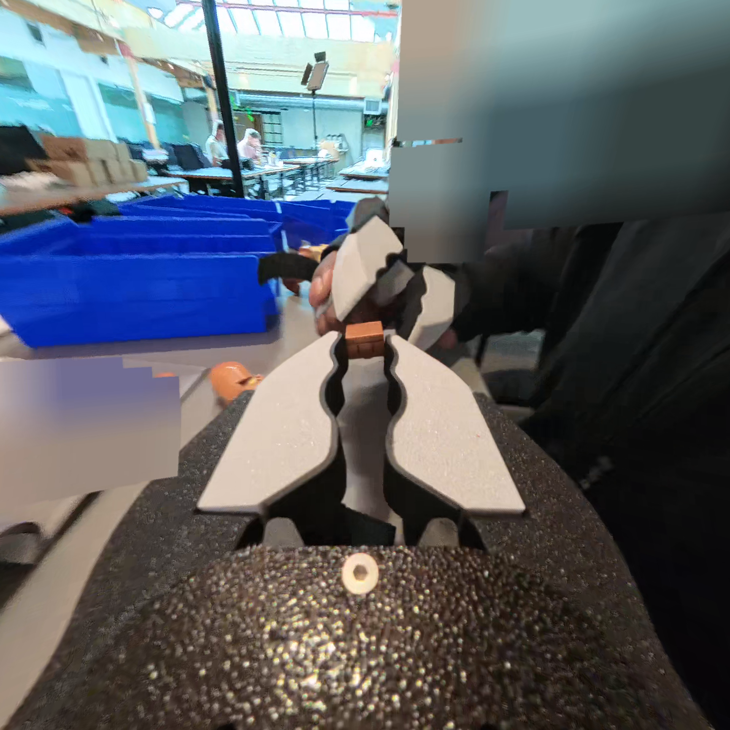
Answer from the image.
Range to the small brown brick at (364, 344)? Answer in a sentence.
The depth is 13.1 cm.

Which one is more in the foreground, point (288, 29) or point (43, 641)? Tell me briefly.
point (43, 641)

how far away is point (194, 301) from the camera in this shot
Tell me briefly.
Approximately 35.6 cm.

